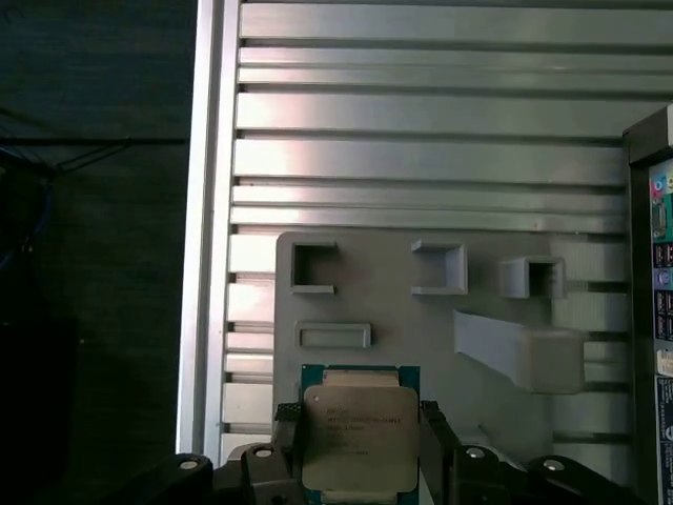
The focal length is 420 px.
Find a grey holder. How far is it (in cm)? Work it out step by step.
Pixel: (541, 360)
Edges: (513, 382), (522, 325)
Span in pixels = sqrt((522 - 513)**2 + (382 - 325)**2) = 58 px
True span ~ 2.7 cm
Distance from the camera = focal length * true span / span in pixels = 420 * 2.7 / 58 = 19.6 cm
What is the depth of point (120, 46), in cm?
125.3
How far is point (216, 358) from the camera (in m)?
0.335
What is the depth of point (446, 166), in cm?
34.2
